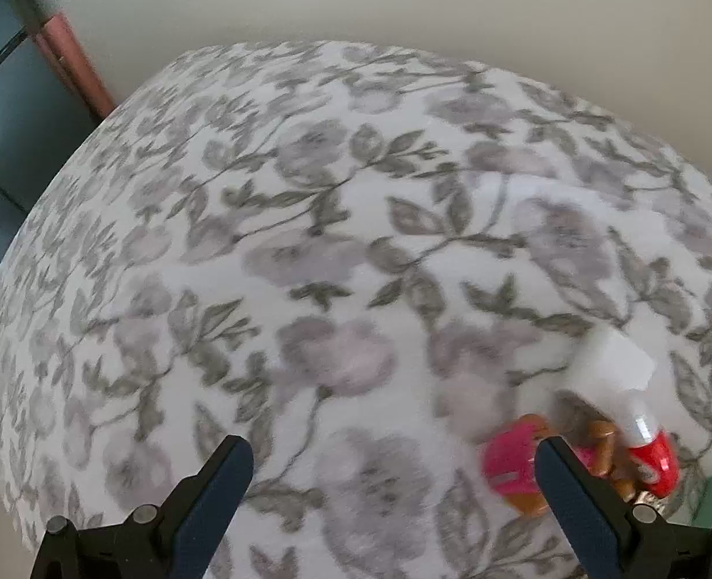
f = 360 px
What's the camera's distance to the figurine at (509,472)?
Its depth is about 4.8 in.

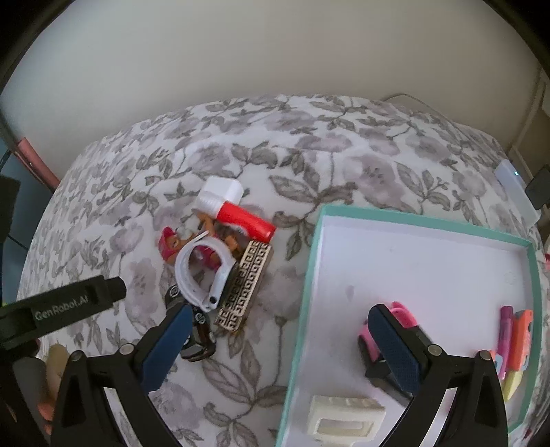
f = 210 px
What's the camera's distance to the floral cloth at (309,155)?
Its depth is about 9.2 in.

